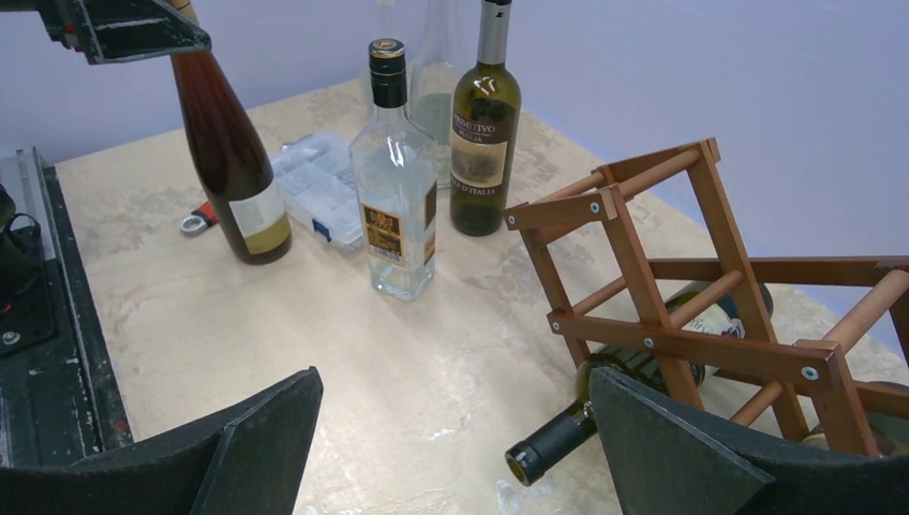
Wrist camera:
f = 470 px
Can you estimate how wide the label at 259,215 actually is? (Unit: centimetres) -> about 5.3 centimetres
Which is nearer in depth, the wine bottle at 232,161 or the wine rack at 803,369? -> the wine rack
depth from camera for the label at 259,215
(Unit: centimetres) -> about 51.8 centimetres
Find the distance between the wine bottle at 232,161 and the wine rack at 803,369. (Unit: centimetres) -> about 49.3 centimetres
